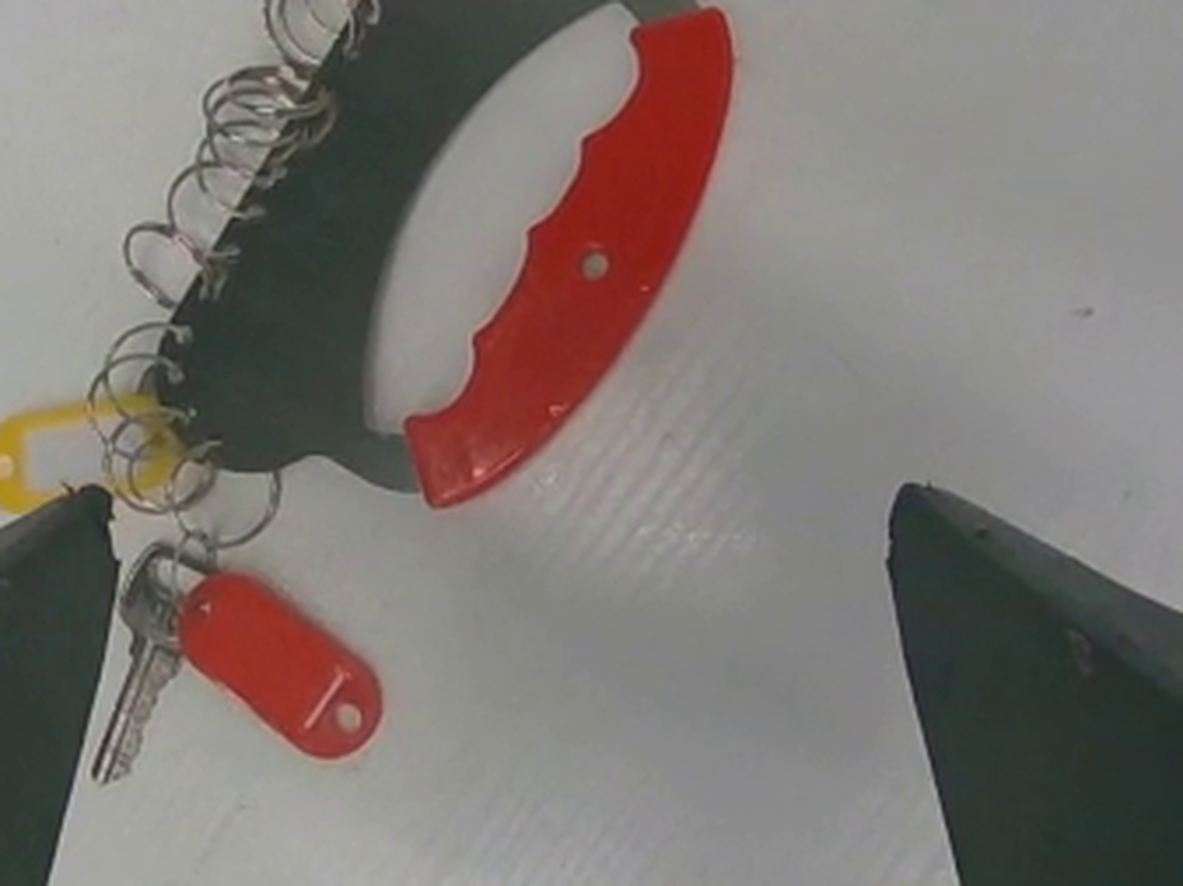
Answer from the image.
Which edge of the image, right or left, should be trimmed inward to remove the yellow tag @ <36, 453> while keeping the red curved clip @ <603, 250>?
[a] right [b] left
[b] left
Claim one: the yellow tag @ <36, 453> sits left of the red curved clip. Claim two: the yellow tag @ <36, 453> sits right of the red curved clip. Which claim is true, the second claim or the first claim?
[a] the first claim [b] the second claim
[a] the first claim
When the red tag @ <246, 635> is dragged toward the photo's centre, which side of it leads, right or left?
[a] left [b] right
[b] right
